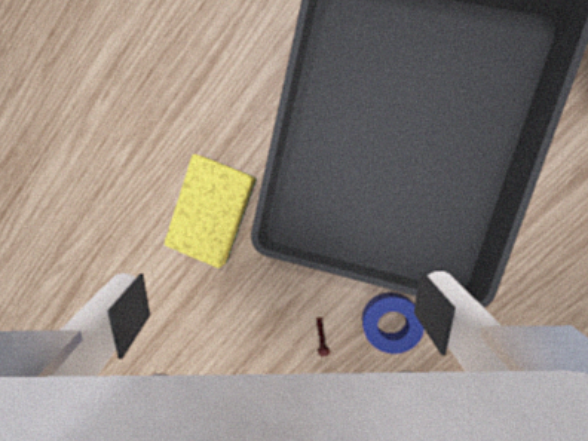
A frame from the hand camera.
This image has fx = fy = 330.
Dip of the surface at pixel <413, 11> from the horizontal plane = 0 degrees
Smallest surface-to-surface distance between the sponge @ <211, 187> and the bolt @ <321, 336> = 5 inches
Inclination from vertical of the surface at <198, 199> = 90 degrees
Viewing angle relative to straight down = 9 degrees
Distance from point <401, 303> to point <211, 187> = 9 inches
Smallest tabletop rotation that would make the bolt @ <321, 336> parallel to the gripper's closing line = 82 degrees
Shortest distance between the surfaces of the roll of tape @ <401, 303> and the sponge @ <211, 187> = 6 inches
